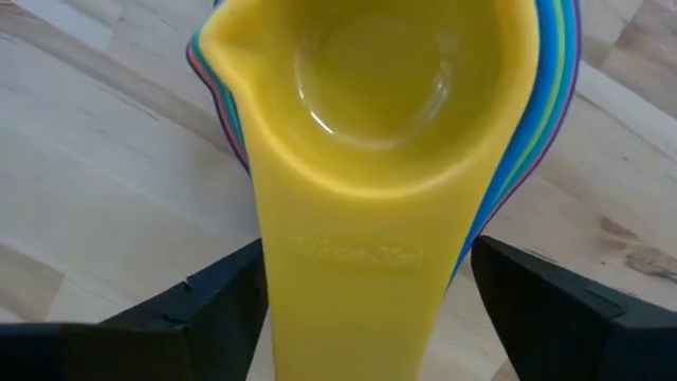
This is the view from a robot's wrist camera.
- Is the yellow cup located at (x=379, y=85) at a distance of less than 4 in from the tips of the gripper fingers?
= yes
